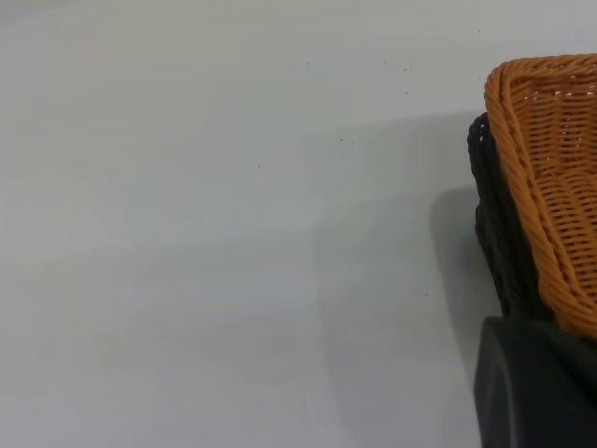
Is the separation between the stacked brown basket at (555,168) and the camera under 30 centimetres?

no

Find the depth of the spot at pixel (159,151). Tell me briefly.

Approximately 54.6 centimetres.

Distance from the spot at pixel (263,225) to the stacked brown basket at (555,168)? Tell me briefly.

About 24.3 centimetres, straight-line.

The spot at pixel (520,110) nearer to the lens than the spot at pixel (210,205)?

yes

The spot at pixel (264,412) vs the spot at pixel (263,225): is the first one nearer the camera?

yes

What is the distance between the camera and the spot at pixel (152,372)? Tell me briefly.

42.7 centimetres, roughly.

